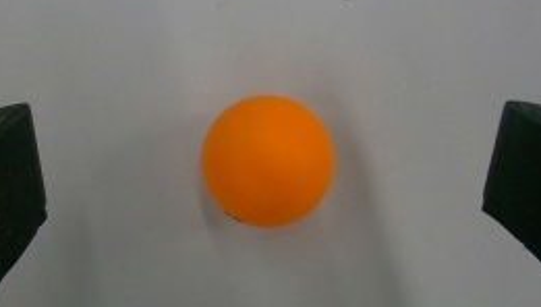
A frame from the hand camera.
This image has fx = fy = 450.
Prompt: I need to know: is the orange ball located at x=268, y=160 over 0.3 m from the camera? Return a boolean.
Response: False

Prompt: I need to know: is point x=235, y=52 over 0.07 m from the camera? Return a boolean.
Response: True

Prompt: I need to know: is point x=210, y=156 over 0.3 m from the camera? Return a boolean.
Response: False

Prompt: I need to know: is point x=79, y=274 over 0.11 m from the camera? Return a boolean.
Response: True

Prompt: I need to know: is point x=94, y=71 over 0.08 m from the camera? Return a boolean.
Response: True

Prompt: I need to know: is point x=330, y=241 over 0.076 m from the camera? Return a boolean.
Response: True

